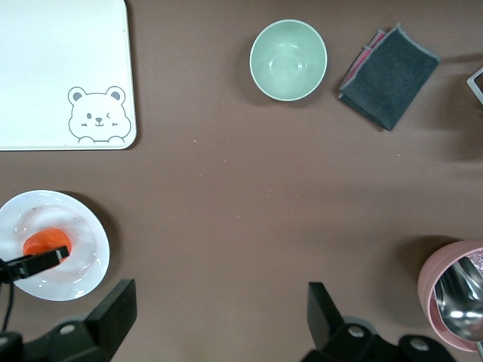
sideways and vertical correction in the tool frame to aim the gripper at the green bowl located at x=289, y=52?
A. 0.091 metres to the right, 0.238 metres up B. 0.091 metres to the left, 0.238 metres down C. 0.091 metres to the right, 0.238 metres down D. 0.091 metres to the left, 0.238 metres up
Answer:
A
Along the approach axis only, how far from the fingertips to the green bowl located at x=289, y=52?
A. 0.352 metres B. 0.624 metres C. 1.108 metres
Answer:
A
